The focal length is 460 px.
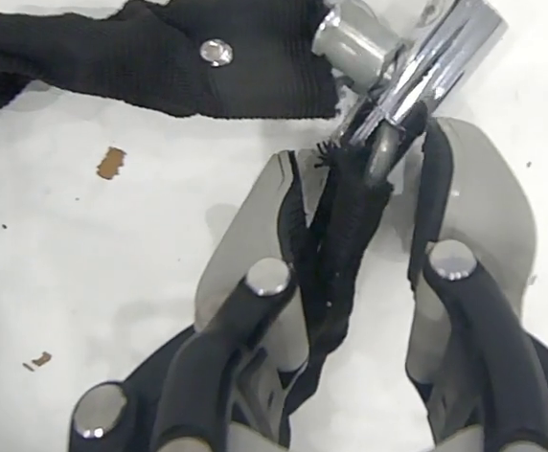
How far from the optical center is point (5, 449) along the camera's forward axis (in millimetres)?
206

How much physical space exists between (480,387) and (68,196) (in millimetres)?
126

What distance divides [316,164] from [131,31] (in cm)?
5.5

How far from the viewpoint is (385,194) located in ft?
0.36

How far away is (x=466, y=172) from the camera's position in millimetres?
84

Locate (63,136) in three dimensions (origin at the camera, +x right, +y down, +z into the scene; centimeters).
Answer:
(-5.8, -2.5, 13.9)

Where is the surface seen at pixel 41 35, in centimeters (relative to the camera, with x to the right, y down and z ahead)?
(-5.3, -4.3, 11.1)

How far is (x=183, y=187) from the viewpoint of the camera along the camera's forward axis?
5.50 inches

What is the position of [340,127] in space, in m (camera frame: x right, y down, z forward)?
(0.016, -0.024, 0.111)

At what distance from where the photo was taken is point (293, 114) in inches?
4.36

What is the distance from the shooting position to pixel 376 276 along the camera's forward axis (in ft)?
0.47

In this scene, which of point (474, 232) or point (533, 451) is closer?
point (533, 451)

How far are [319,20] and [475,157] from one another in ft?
0.15

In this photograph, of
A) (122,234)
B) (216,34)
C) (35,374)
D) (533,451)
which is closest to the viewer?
(533,451)

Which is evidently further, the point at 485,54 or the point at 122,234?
the point at 122,234

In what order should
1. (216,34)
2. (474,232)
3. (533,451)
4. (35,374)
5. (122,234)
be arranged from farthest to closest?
(35,374) > (122,234) > (216,34) > (474,232) > (533,451)

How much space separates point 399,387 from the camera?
0.533 ft

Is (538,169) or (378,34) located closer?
(378,34)

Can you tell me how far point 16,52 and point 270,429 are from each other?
99 millimetres

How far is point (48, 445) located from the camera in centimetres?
20.1

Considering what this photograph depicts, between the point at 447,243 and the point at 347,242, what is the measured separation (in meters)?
0.04

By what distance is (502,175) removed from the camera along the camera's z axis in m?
0.08

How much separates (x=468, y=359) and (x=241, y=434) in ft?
0.11
